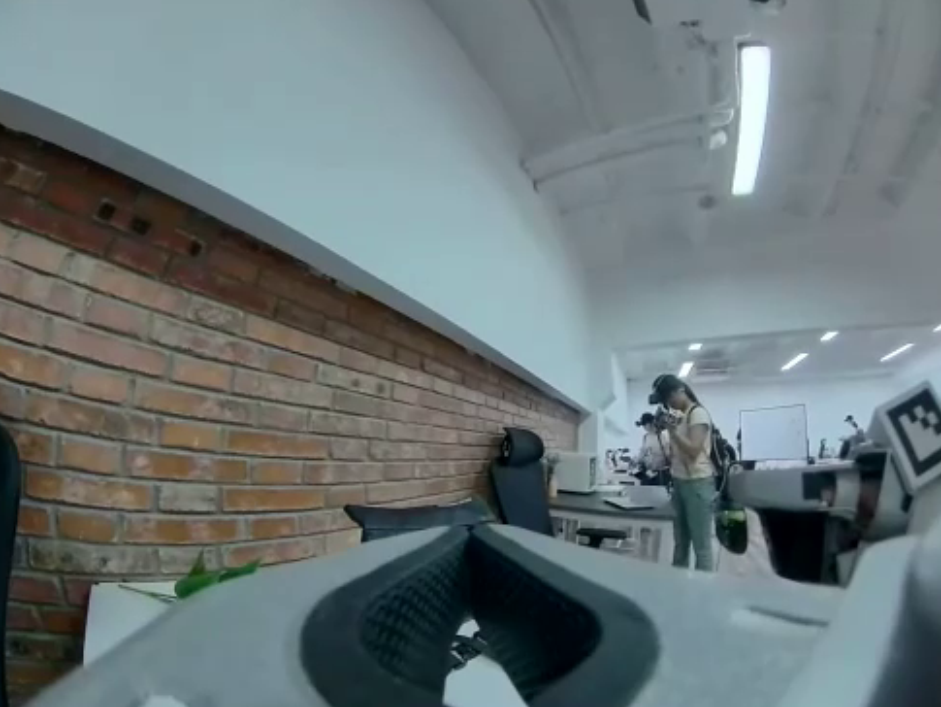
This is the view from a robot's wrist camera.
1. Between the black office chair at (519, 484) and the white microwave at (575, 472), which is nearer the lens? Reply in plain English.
Depth-wise, of the white microwave at (575, 472) and the black office chair at (519, 484), the nearer is the black office chair.
